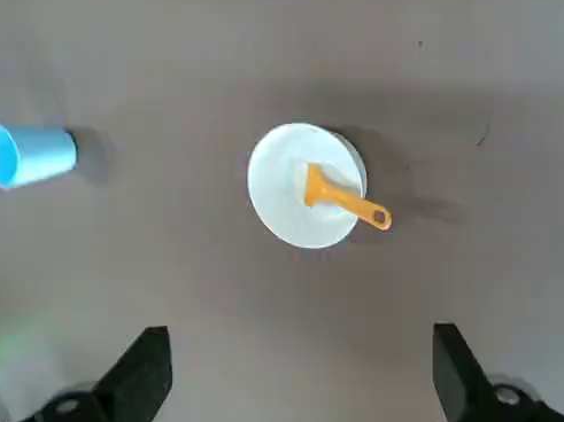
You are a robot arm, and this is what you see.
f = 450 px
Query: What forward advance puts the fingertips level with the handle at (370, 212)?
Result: 22.2 centimeters
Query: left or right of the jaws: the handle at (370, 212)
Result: Right
